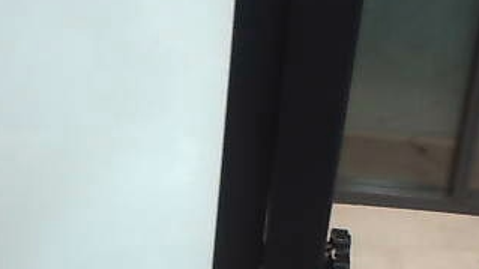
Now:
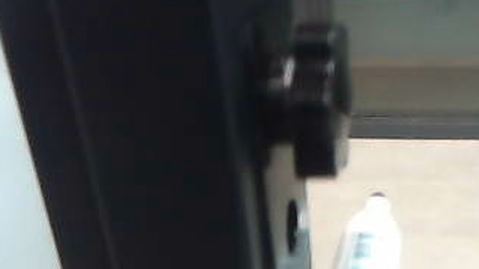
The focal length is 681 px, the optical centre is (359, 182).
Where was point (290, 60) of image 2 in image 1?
[334, 248]
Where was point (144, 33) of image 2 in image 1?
[297, 243]
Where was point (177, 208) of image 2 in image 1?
out of view
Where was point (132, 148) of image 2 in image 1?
out of view
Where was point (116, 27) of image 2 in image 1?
[287, 240]
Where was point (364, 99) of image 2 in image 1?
hidden
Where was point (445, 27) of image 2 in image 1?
hidden
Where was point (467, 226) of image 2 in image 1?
out of view
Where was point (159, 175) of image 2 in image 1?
out of view
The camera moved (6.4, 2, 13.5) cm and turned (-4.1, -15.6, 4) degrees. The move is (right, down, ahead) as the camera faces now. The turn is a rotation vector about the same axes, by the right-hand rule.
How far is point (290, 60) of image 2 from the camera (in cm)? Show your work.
Same point in image 1: (334, 248)
Lens distortion: small
With the camera's turn undone = (334, 248) rotated by (4.1, 15.6, -4) degrees = (525, 195)
Parallax in x = 525 − 290 = 235 px
Pixels from centre = 525 − 359 = 166 px
Depth = (focal length × move right − pixels from centre × move ahead) ÷ parallax = (681 × 6.4 − 166 × 13.5) ÷ 235 = (4358.4 − 2241) ÷ 235 = 2117.4 ÷ 235 = 9.0 cm
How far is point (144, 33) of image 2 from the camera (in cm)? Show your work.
Same point in image 1: (297, 243)
Lens distortion: small
With the camera's turn undone = (297, 243) rotated by (4.1, 15.6, -4) degrees = (487, 192)
Parallax in x = 487 − 144 = 343 px
Pixels from centre = 487 − 359 = 128 px
Depth = (focal length × move right − pixels from centre × move ahead) ÷ parallax = (681 × 6.4 − 128 × 13.5) ÷ 343 = (4358.4 − 1728) ÷ 343 = 2630.4 ÷ 343 = 7.7 cm
